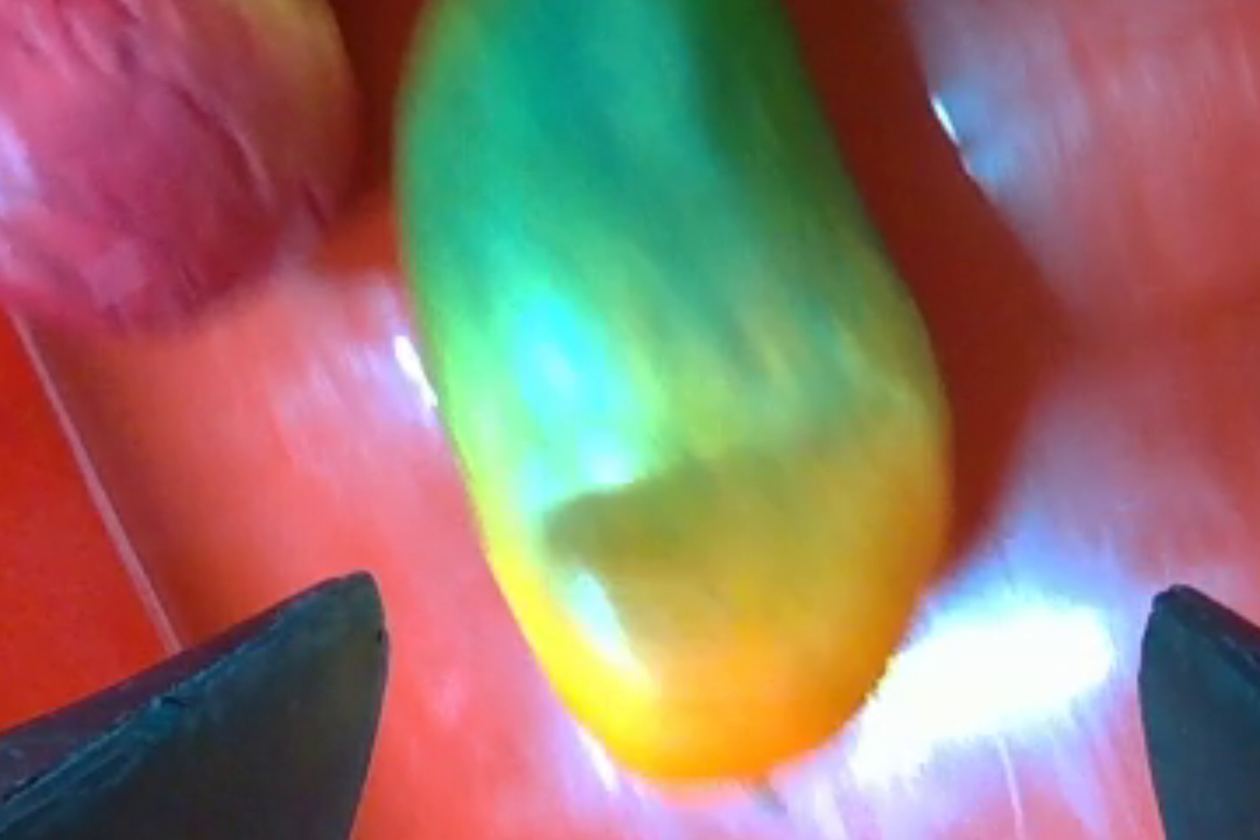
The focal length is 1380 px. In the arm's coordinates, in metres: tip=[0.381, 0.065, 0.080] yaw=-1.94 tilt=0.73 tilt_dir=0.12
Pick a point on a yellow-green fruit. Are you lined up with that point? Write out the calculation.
Yellow-green fruit: pixel (670, 323)
Spot straight below the gripper: (806, 575)
Offset right in the image ≈ -0.016 m
Offset up in the image ≈ 0.029 m
Image right, in the arm's axes = (cos(yaw), sin(yaw)) = (cos(-1.94), sin(-1.94)) = (-0.361, -0.933)
Image up, in the arm's axes = (-sin(yaw), cos(yaw)) = (0.933, -0.361)
Move = offset right × image right + offset up × image up = -0.016 × (-0.361, -0.933) + 0.029 × (0.933, -0.361) = (0.033, 0.004) m
New position = tip + move = (0.381, 0.065) + (0.033, 0.004) = (0.414, 0.069) m
Distance to move = √(0.033² + 0.004²) = 0.033 m
Lined up (within 0.02 m)? 0.033 ≥ 0.02, so no
